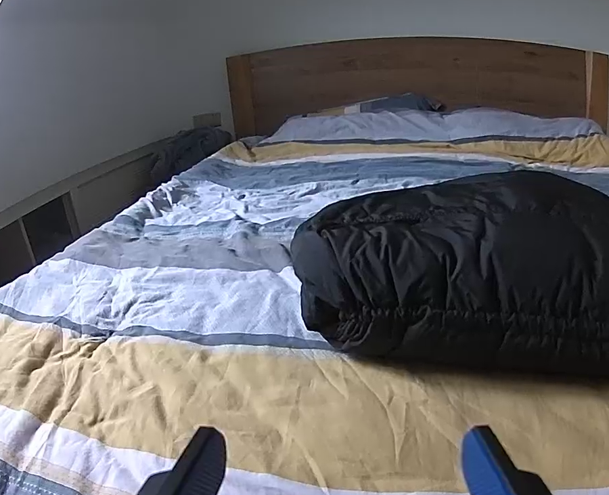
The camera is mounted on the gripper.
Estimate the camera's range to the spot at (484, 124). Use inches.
Approximately 61.4in.
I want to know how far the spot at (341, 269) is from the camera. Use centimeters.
Approximately 41.6cm.
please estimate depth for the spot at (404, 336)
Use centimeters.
Approximately 38.5cm.
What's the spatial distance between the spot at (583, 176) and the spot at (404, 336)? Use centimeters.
Approximately 122.2cm.
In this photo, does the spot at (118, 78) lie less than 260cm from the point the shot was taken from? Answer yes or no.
Yes.
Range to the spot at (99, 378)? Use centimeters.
Approximately 46.0cm.
